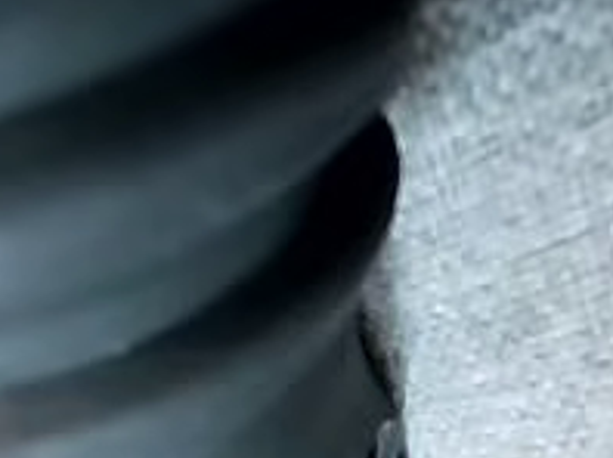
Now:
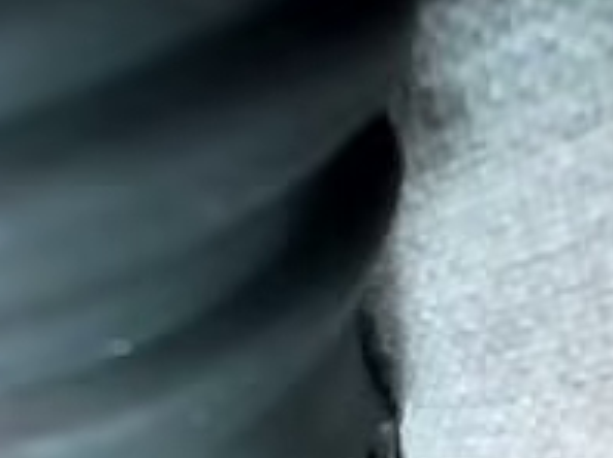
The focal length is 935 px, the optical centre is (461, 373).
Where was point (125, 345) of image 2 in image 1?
on the gripper
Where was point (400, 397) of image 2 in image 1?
moved
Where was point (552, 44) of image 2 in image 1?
moved
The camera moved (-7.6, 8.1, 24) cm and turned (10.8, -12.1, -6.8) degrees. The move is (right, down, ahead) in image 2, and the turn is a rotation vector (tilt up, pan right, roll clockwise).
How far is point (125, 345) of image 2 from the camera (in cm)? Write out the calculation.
In image 1: it moves with the camera, so can't triangulate
Depth by eye ≈ 6.1 cm
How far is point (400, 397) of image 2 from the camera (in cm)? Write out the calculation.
In image 1: it moved, so can't triangulate
Depth by eye ≈ 7.4 cm
